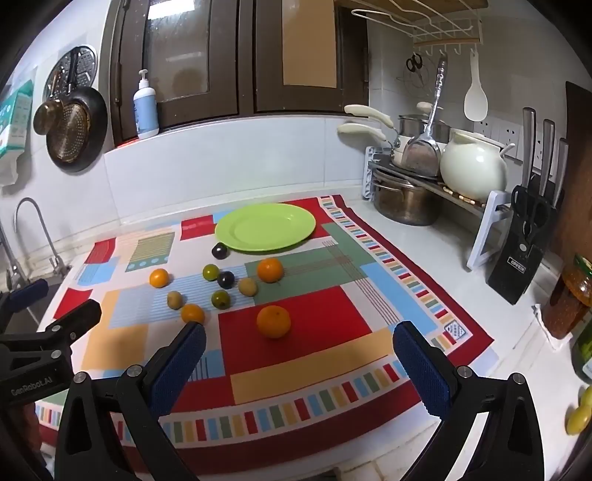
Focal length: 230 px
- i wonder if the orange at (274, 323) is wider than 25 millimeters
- Yes
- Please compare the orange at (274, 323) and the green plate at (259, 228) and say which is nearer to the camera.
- The orange
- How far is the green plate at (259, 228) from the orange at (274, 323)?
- 28.6 centimeters
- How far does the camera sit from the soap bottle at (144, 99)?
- 34.3 centimeters
